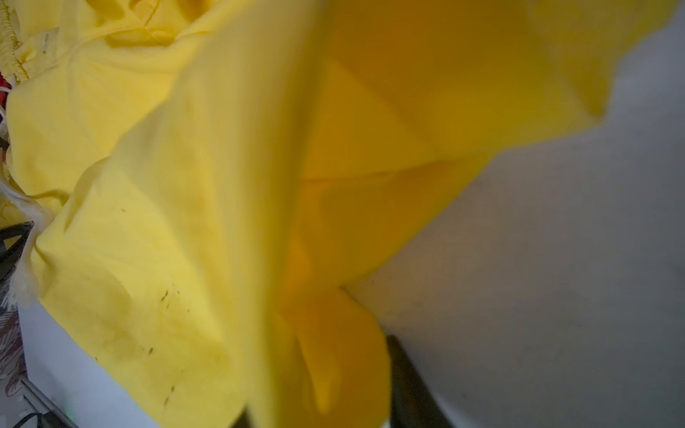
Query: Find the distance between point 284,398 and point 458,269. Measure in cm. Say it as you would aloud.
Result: seven centimetres
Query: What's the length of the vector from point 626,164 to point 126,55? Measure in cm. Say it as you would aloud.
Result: twenty centimetres
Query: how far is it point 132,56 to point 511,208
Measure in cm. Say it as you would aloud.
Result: eighteen centimetres
